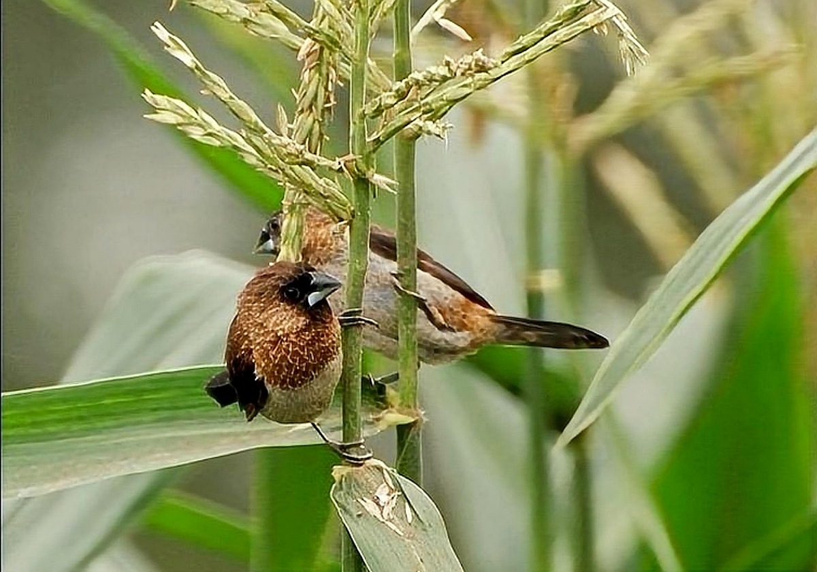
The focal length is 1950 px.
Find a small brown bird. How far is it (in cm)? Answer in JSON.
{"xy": [434, 297], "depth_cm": 62.8}
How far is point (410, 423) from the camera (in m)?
0.43
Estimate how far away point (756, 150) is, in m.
0.55
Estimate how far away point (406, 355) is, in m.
0.42
